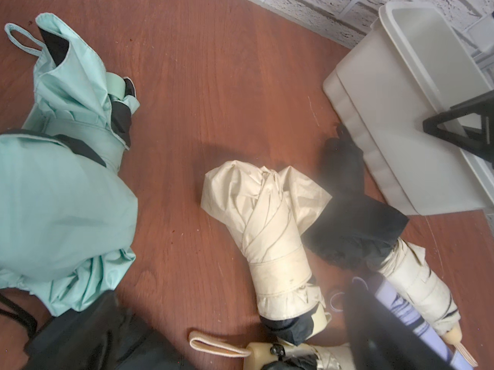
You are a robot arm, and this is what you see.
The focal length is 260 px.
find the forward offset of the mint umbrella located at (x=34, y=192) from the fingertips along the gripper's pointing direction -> Close to 5.5 centimeters.
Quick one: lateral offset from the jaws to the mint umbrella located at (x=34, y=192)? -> 11.2 centimeters to the left or so.
